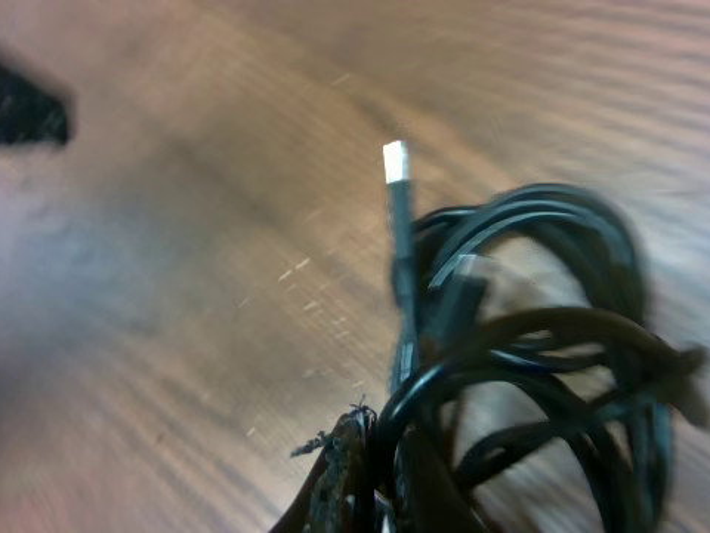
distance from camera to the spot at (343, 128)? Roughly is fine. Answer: Approx. 9 in.
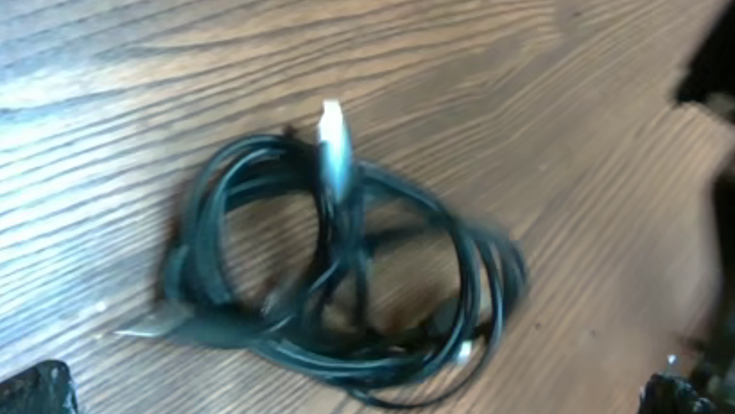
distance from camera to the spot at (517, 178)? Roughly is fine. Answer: Approx. 14 in.
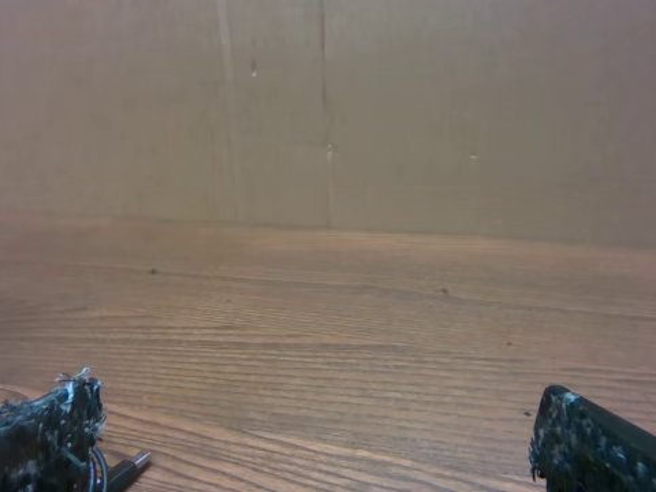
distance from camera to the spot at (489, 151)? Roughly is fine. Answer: Approx. 22 in.
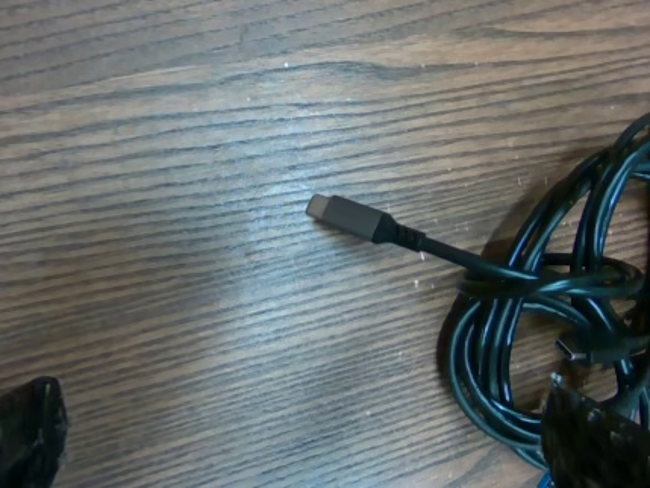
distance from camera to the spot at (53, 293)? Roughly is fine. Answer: Approx. 6 in.
